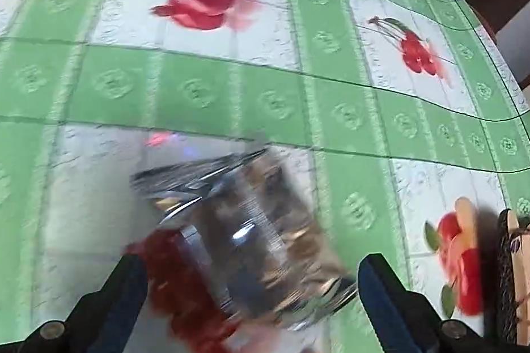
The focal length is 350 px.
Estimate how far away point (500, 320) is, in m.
0.175
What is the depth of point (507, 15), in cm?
111.2
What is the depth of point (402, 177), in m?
0.220
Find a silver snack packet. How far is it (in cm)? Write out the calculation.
Position in the image: (261, 250)
Opposite edges: (197, 160), (312, 323)
Size in pixels = √((312 − 197)² + (323 − 160)²) = 199 px
Real size ≈ 8.7 cm
Depth = focal length × real size ÷ size in pixels = 350 × 8.7 ÷ 199 = 15.3 cm
